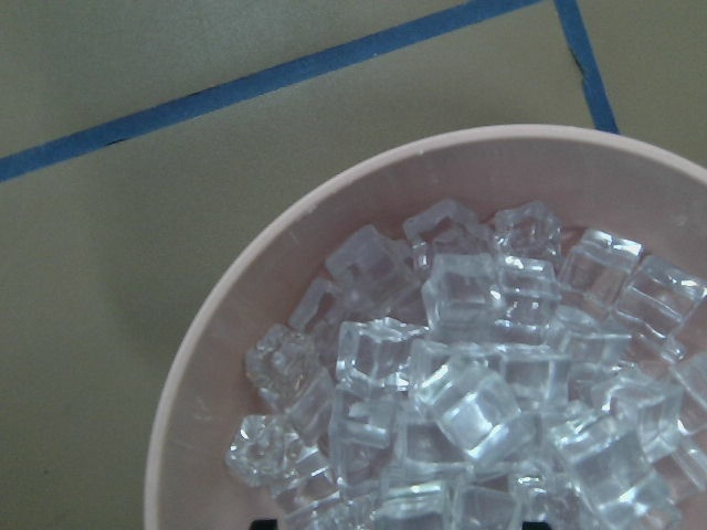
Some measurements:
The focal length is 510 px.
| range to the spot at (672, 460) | 7.0 inches |
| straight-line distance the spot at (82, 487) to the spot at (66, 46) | 7.8 inches |
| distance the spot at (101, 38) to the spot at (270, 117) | 3.3 inches |
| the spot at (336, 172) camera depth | 9.0 inches |
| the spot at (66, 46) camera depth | 8.9 inches |
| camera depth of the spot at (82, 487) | 9.0 inches |
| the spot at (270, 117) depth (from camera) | 9.0 inches |
